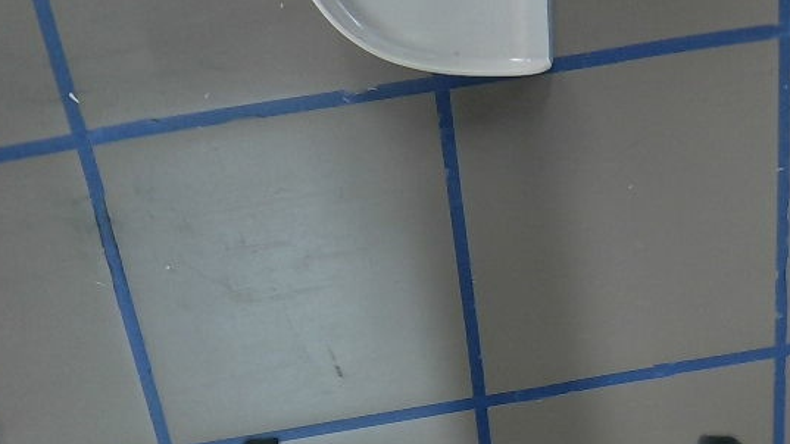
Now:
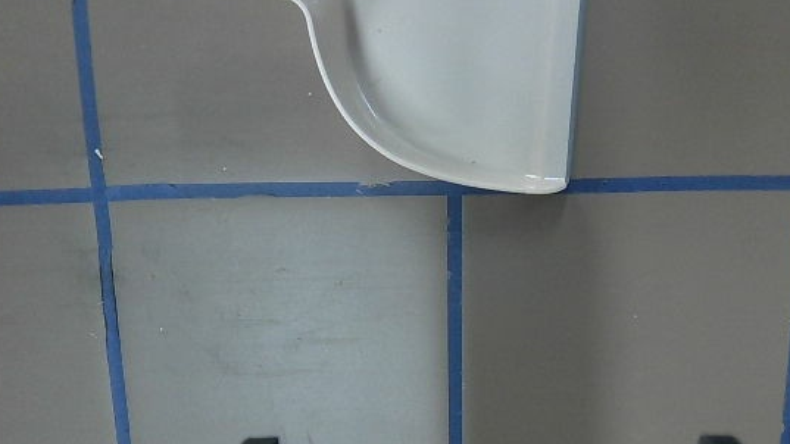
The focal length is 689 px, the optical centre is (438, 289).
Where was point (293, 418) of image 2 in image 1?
[313, 335]
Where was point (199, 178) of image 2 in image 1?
[181, 108]
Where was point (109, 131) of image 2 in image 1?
[80, 73]
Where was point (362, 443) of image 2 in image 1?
[384, 349]
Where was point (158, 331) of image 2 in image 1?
[165, 270]
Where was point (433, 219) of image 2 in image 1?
[422, 119]
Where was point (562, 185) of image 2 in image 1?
[548, 65]
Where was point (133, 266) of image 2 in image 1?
[128, 208]
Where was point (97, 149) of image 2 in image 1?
[71, 93]
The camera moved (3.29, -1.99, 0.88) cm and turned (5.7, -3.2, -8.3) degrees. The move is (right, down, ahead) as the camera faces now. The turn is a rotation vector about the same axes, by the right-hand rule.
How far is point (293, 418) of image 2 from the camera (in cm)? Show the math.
Same point in image 1: (313, 335)
Lens distortion: small
Without the rotation = (313, 335) rotated by (-5.7, 3.2, 8.3) degrees = (341, 388)
Shift in x = 341 − 293 = 48 px
Pixels from centre = 341 − 438 = -97 px
Depth = (focal length × move right − pixels from centre × move ahead) / shift = (689 × 3.29 − (-97) × 0.88) / 48 = (2266.81 − (-85.36)) / 48 = 2352.17 / 48 = 49.0 cm
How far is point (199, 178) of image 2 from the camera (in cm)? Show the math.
Same point in image 1: (181, 108)
Lens distortion: small
Without the rotation = (181, 108) rotated by (-5.7, 3.2, 8.3) degrees = (252, 151)
Shift in x = 252 − 199 = 53 px
Pixels from centre = 252 − 438 = -186 px
Depth = (focal length × move right − pixels from centre × move ahead) / shift = (689 × 3.29 − (-186) × 0.88) / 53 = (2266.81 − (-163.68)) / 53 = 2430.49 / 53 = 45.9 cm
